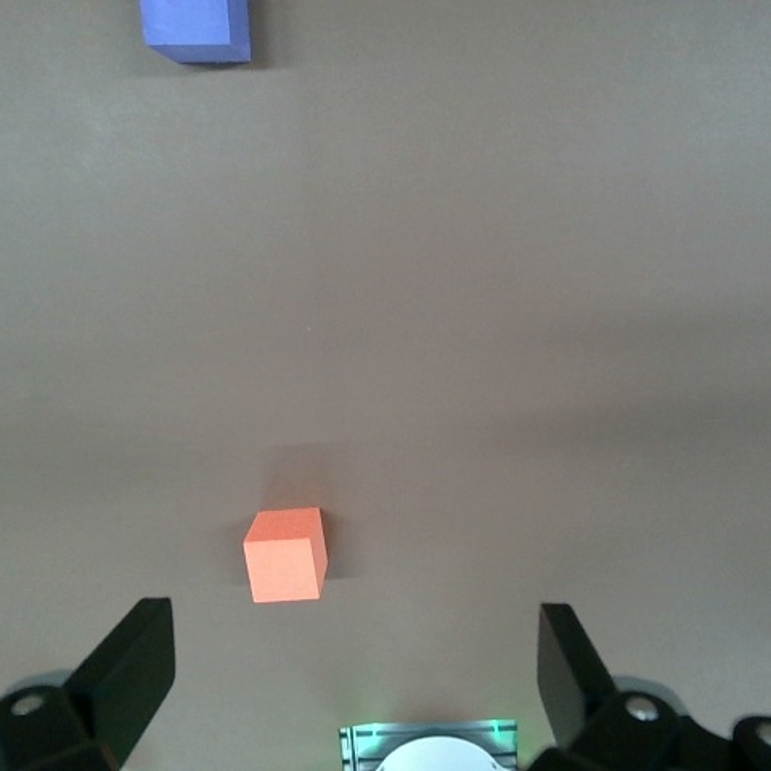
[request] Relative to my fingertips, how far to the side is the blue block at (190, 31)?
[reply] Estimate: 5.2 inches to the left.
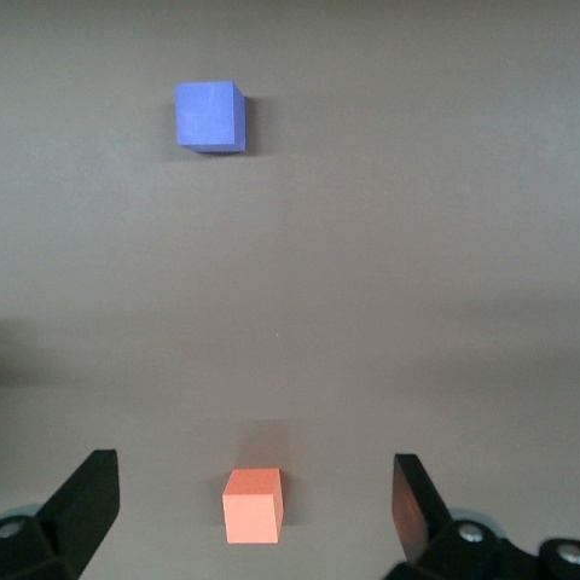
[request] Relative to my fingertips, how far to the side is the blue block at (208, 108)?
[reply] Estimate: 2.7 inches to the left.
